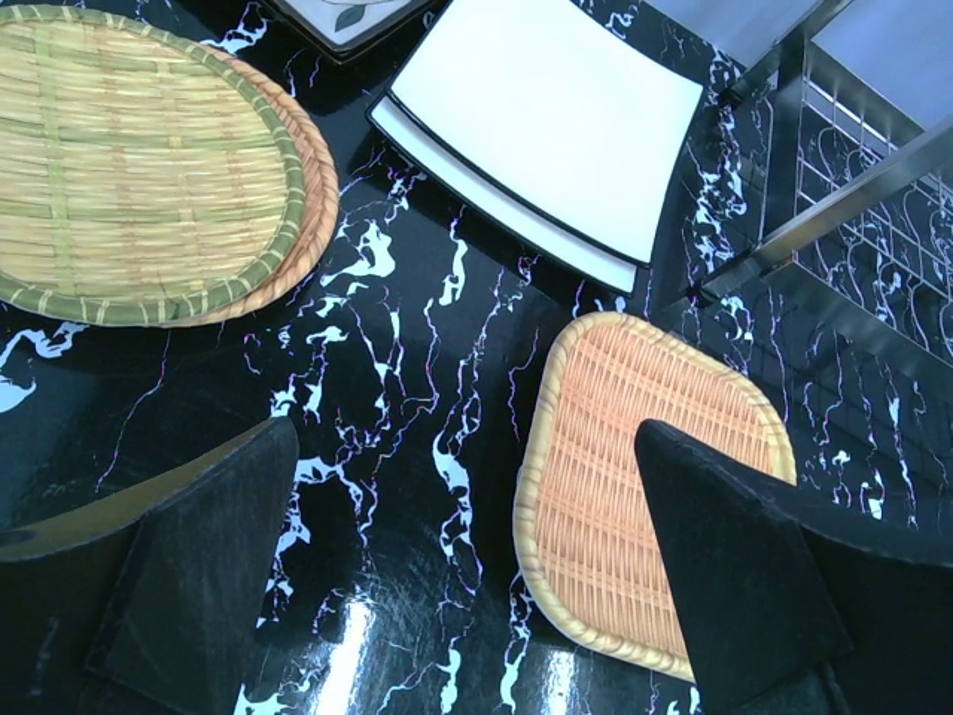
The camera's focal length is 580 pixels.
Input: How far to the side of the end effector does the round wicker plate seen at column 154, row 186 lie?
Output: left 16.7 centimetres
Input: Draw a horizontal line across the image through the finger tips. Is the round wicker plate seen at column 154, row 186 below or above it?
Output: above
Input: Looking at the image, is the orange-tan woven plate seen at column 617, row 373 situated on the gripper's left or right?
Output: right
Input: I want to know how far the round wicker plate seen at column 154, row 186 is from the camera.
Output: 29.7 centimetres
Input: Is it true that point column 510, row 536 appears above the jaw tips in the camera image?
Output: no
